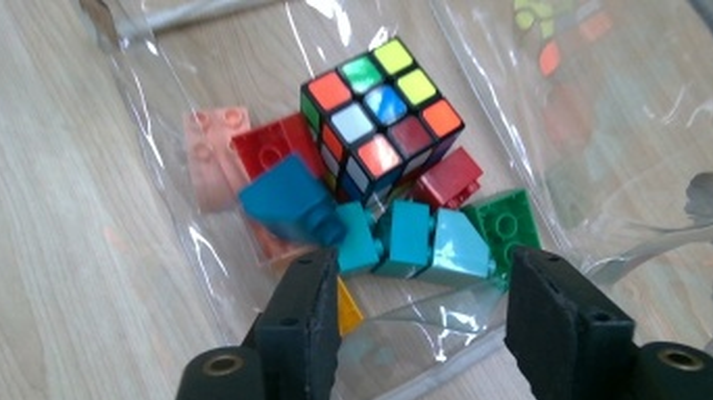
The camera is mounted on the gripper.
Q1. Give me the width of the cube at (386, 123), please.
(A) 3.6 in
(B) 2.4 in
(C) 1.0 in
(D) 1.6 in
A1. (B) 2.4 in

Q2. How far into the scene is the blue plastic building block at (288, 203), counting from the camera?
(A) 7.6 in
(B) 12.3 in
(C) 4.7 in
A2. (A) 7.6 in

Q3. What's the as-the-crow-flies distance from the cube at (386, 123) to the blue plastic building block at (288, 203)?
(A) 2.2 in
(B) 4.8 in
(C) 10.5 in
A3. (A) 2.2 in

